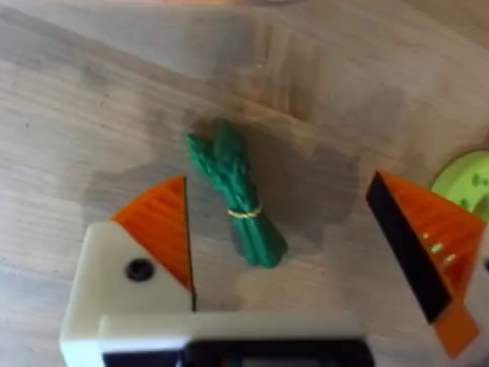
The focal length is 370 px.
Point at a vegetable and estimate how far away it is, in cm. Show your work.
Location: (235, 194)
Edges: (210, 136), (272, 268)
Size in pixels = √((272 − 210)² + (268 − 136)²) = 146 px
Real size ≈ 8.9 cm
Depth = focal length × real size / size in pixels = 370 × 8.9 / 146 = 22.6 cm
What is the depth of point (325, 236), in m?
0.259
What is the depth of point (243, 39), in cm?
22.3
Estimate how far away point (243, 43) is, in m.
0.224
